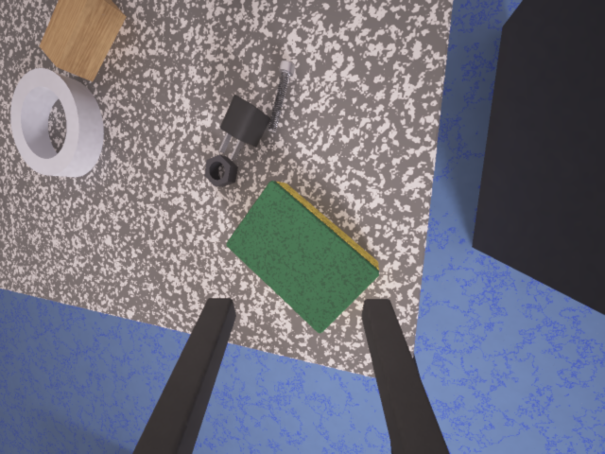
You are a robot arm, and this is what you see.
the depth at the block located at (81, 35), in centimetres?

roughly 23.1 centimetres

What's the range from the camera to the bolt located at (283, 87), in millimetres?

roughly 198 millimetres

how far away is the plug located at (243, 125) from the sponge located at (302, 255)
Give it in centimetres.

roughly 11.2 centimetres

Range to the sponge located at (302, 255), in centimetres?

roughly 18.8 centimetres

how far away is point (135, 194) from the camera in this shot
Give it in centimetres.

roughly 26.9 centimetres

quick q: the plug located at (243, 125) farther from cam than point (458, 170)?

no

